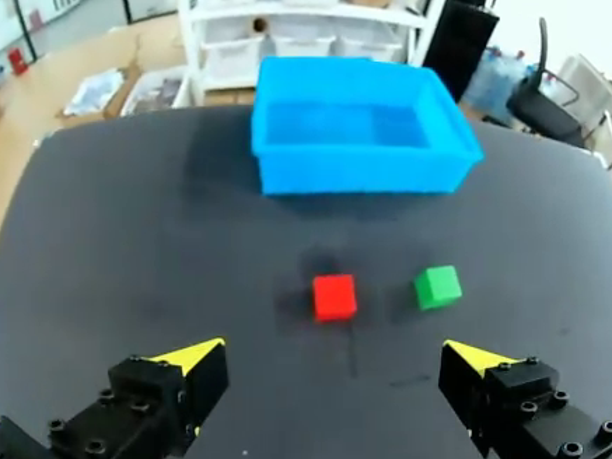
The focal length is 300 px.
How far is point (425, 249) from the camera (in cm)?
29.4
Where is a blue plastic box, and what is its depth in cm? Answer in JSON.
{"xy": [341, 125], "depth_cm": 35.8}
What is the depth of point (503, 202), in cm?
34.6
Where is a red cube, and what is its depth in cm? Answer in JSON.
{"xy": [335, 291], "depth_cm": 23.1}
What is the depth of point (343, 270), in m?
0.271
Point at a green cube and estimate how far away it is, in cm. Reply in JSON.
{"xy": [437, 286], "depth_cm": 24.5}
